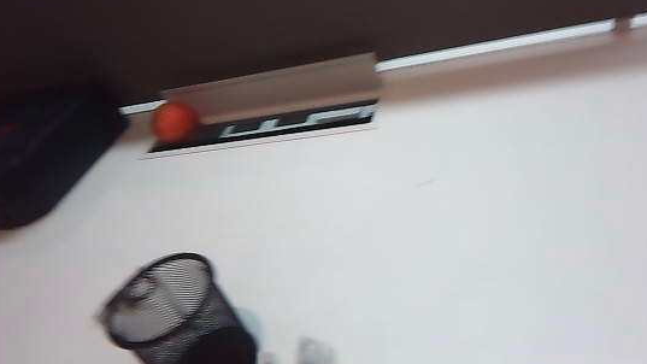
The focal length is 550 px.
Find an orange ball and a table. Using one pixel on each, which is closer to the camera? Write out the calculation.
Orange ball: pixel (174, 121), depth ≈ 83.8 cm
Table: pixel (515, 235), depth ≈ 49.2 cm
Comparison: 49.2 < 83.8
Closer: table
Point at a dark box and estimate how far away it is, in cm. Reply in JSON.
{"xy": [21, 154], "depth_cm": 77.4}
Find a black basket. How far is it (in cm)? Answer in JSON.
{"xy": [178, 333], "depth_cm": 39.8}
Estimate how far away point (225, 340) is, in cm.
43.9
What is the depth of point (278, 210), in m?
0.633
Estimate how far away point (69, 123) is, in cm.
84.7
